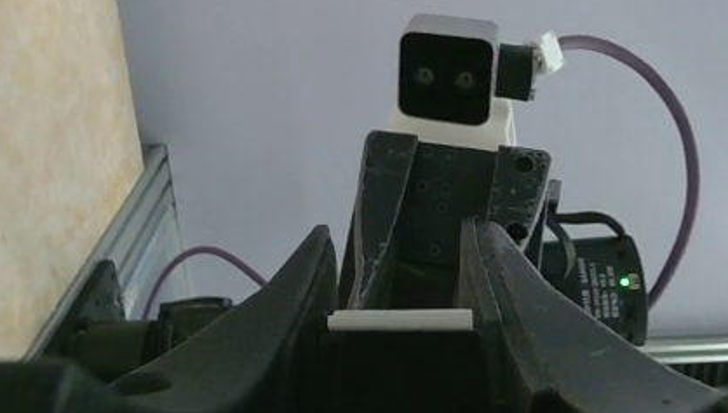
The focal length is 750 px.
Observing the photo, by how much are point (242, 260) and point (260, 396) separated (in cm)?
87.4

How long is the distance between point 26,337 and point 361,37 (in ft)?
1.424

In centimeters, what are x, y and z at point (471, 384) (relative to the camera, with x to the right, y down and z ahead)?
(1.3, 2.2, 9.5)

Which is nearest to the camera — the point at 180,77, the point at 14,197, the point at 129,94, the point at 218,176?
the point at 14,197

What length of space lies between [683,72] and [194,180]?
566 millimetres

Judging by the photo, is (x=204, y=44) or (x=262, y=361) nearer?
(x=262, y=361)

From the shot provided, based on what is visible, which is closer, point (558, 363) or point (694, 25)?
point (558, 363)

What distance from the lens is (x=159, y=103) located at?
32.89 inches

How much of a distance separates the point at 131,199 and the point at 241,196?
158 millimetres

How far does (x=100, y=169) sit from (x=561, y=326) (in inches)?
25.32

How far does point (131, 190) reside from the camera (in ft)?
2.505

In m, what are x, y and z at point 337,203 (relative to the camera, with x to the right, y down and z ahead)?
(-0.031, -0.006, 0.892)

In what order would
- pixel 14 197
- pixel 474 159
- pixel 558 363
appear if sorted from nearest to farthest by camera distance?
1. pixel 558 363
2. pixel 474 159
3. pixel 14 197

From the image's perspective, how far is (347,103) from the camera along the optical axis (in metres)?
0.832

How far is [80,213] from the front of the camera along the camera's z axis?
0.641 metres

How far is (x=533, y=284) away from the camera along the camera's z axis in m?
0.111

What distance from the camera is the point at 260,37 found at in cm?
79.7

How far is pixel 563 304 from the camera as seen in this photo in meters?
0.103

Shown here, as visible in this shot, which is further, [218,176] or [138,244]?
[218,176]

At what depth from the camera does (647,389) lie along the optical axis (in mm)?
72

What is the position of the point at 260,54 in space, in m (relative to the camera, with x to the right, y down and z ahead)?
(-0.111, -0.164, 0.807)

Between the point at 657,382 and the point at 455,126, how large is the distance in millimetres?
262

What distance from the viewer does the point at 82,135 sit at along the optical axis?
640mm
